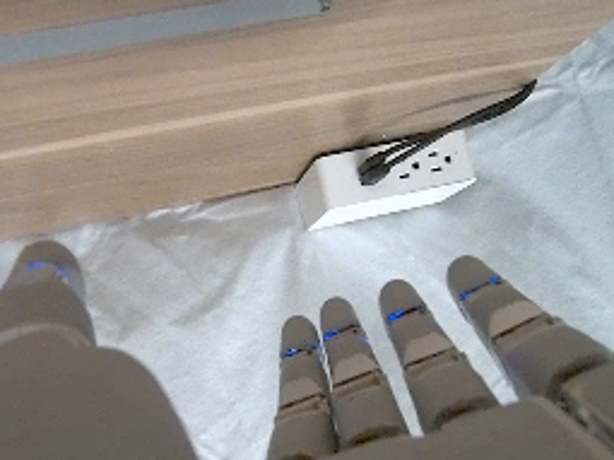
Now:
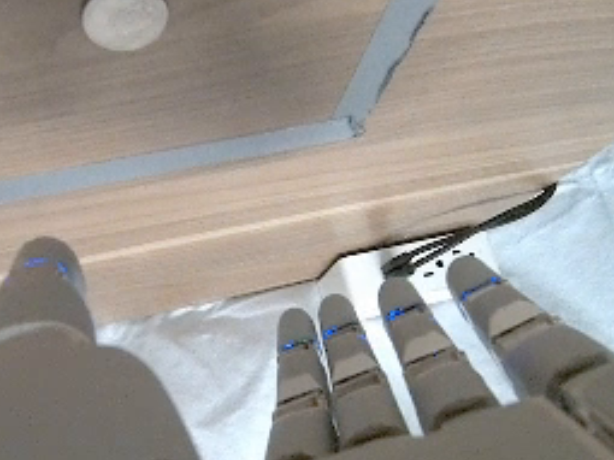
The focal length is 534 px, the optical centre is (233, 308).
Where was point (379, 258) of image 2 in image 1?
[355, 159]
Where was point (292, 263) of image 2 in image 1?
[268, 163]
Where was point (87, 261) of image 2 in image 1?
[59, 148]
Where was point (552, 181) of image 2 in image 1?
[531, 79]
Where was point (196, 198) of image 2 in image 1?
[163, 78]
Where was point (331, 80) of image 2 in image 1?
out of view
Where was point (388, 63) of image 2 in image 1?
out of view
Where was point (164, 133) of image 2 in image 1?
out of view
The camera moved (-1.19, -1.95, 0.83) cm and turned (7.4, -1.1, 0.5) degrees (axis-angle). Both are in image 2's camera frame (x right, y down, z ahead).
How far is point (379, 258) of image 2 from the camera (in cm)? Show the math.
In image 1: (355, 159)
Lens distortion: small, but non-square pixels can throw off triangulation
Depth by eye ~ 45.4 cm
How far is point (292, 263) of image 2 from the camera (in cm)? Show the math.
In image 1: (268, 163)
Lens distortion: small, but non-square pixels can throw off triangulation
Depth by eye ~ 44.0 cm
